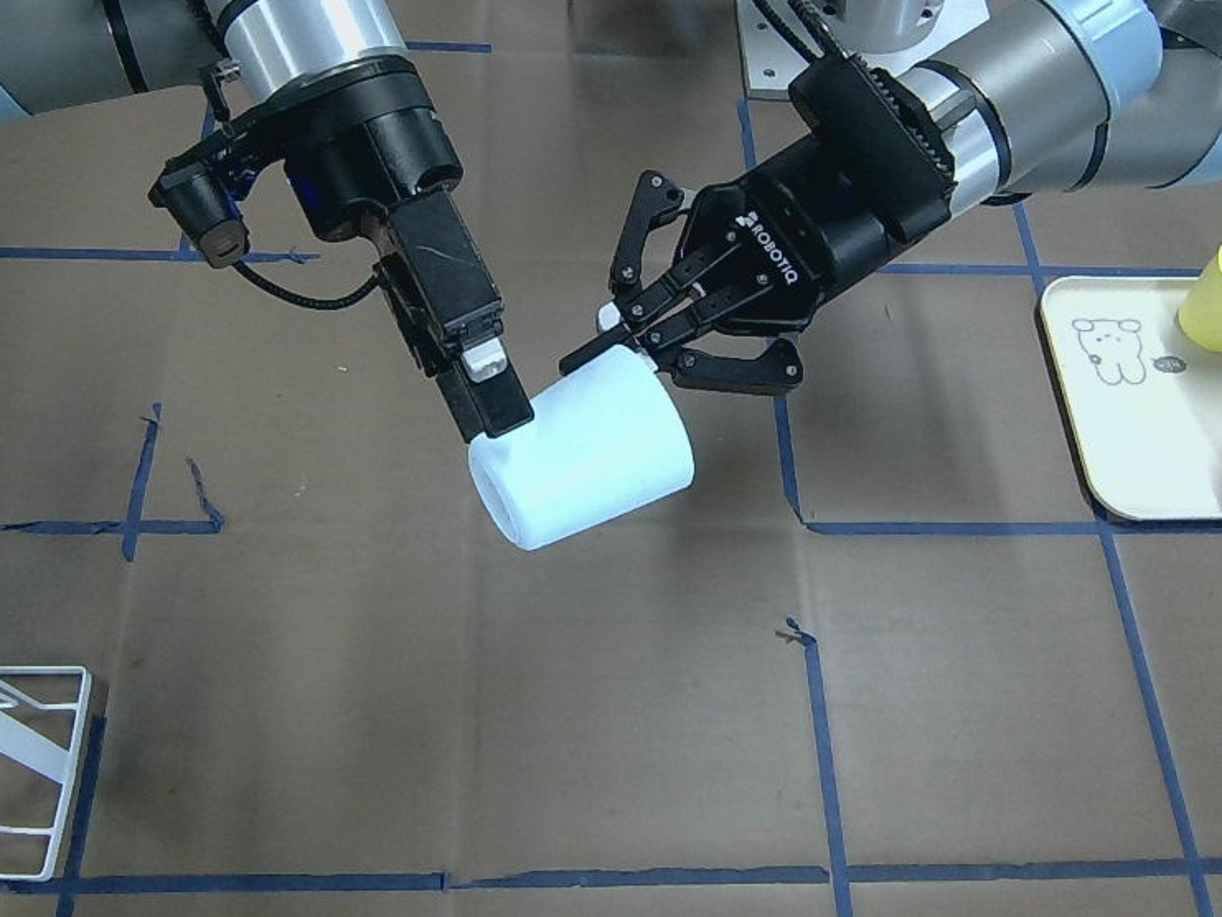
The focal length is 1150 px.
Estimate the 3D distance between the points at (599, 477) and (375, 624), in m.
0.355
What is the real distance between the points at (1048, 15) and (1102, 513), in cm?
46.8
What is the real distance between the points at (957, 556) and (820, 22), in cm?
53.0
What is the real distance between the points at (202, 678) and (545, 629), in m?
0.239
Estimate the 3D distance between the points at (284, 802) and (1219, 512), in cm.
71.9
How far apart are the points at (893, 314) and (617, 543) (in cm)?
31.3
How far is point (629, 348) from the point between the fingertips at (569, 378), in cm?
3.4
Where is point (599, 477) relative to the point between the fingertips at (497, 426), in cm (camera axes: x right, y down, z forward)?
4.7, 2.2, -1.6
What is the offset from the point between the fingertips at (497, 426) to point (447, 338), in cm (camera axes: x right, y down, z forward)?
-1.7, -4.0, -5.7
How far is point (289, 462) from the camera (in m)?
0.870
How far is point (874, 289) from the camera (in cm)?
98.1
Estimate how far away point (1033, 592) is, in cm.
84.7
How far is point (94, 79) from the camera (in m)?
0.597
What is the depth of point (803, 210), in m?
0.530
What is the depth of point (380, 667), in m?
0.800
